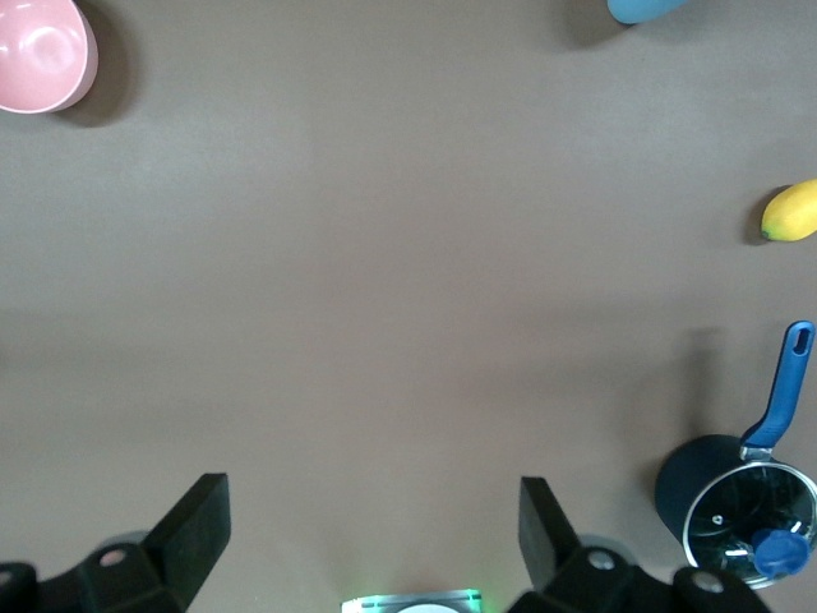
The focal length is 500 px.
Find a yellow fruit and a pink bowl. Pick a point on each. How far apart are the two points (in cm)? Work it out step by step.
Yellow fruit: pixel (789, 216), depth ~ 54.8 cm
Pink bowl: pixel (49, 58), depth ~ 52.8 cm
Difference across the image ~ 83.1 cm
Depth difference = 54.8 - 52.8 = 2.0 cm
Distance = sqrt(difference across the image**2 + depth difference**2) = sqrt(83.1**2 + 2.0**2) = 83.1 cm
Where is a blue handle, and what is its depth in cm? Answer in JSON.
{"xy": [764, 434], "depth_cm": 56.1}
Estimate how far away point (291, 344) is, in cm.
60.9
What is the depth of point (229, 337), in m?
0.604
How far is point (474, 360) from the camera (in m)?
0.621
